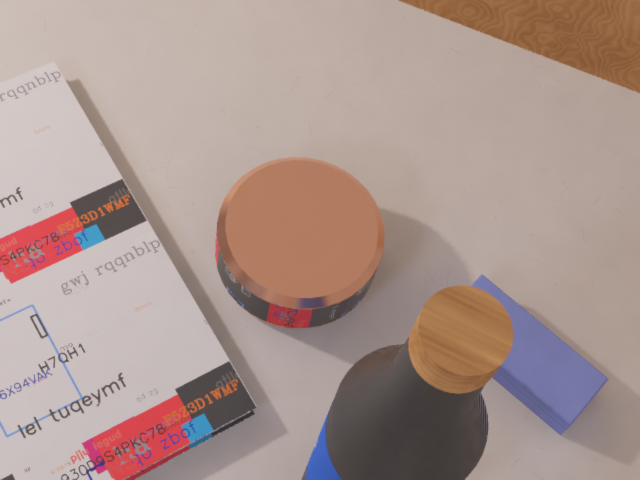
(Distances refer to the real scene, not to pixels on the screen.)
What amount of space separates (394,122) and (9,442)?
272 mm

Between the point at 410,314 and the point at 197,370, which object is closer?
the point at 197,370

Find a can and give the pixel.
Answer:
[298,242]

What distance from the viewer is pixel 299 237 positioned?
1.947 feet

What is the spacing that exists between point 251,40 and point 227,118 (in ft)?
0.179

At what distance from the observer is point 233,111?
66.1 cm

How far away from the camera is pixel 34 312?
1.919 feet

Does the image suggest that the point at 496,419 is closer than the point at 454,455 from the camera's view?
No

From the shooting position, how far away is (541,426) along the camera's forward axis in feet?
1.976

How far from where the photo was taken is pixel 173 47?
675 mm

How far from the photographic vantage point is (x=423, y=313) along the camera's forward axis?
1.209 ft

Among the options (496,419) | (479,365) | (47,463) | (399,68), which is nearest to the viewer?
(479,365)

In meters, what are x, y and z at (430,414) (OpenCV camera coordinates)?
(0.037, 0.058, 0.397)

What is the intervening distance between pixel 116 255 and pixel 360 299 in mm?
126

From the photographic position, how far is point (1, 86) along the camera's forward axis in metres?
0.638

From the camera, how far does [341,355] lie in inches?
23.87

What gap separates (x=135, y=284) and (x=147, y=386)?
54 millimetres

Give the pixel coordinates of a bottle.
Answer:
[418, 397]

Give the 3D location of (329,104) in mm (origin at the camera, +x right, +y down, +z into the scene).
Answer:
(5, -76, 670)
